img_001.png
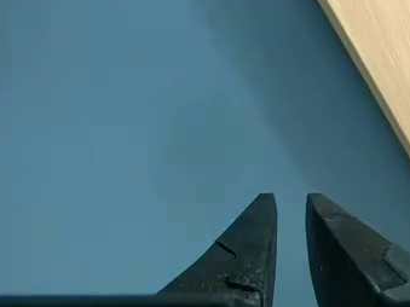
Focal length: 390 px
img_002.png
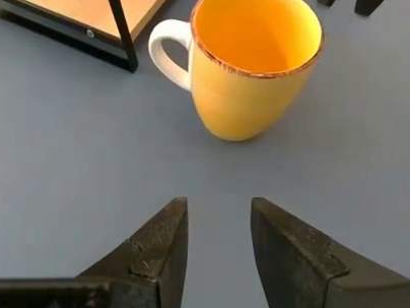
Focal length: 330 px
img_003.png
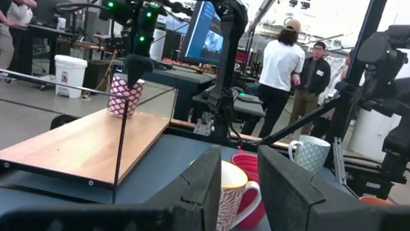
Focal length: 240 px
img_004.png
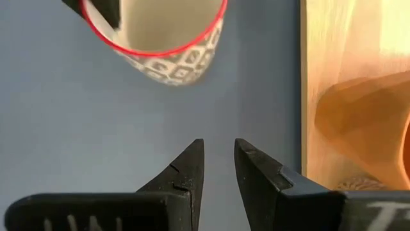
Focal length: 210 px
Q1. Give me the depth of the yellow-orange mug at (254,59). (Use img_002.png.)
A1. 24.9 cm

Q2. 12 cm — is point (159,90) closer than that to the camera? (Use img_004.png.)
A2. No

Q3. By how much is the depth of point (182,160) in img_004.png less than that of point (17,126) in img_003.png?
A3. 221.3 cm

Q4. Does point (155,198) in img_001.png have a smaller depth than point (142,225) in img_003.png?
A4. No

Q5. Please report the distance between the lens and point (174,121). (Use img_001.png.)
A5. 24.9 cm

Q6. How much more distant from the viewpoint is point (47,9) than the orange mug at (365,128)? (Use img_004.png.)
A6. 8.6 cm

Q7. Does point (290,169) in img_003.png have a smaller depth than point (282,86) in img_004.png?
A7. Yes

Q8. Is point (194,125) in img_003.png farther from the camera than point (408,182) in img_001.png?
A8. Yes

